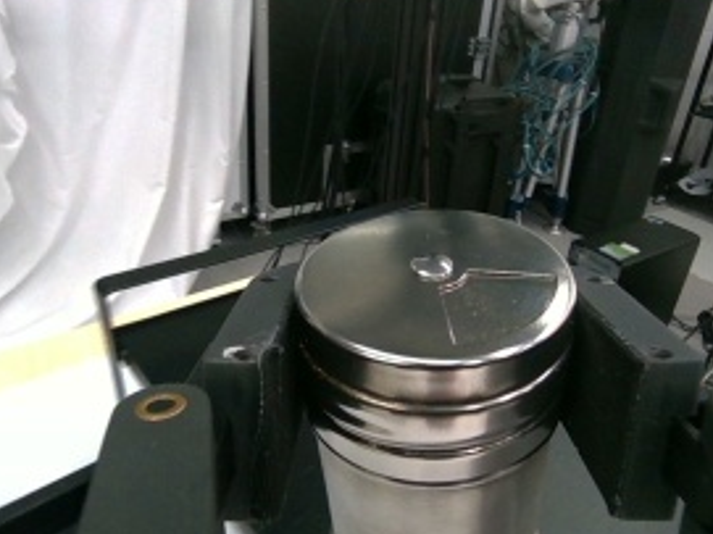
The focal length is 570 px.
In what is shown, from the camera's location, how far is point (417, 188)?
1393 mm

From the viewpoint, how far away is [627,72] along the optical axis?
2.12m

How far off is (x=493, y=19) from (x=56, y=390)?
2.29 metres

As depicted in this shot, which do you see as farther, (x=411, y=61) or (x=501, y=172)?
(x=501, y=172)

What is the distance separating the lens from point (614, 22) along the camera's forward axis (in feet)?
7.02

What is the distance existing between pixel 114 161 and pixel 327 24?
0.80m

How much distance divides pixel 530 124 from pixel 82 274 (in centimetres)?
163.6

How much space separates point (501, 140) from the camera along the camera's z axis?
2.03 metres

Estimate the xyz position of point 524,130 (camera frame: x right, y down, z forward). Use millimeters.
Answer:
(640, -519, 2152)

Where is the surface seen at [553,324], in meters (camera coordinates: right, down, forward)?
(0.025, 0.007, 0.071)

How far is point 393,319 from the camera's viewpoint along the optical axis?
0.07m

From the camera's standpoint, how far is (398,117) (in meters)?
1.31

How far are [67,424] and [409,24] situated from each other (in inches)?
42.09

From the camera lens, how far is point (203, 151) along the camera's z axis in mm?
1762

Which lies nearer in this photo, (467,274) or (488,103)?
(467,274)

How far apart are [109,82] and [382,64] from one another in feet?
2.98

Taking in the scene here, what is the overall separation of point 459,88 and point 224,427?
2.08 metres

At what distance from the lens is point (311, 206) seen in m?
2.15

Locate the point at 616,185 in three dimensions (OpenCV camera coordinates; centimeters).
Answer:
(104.1, -32.6, 224.8)

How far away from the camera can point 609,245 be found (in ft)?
5.06

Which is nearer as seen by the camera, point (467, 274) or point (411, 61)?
point (467, 274)

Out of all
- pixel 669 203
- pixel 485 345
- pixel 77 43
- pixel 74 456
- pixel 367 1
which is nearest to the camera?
pixel 485 345

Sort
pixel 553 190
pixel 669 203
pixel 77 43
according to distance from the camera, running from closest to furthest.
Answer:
pixel 77 43, pixel 553 190, pixel 669 203
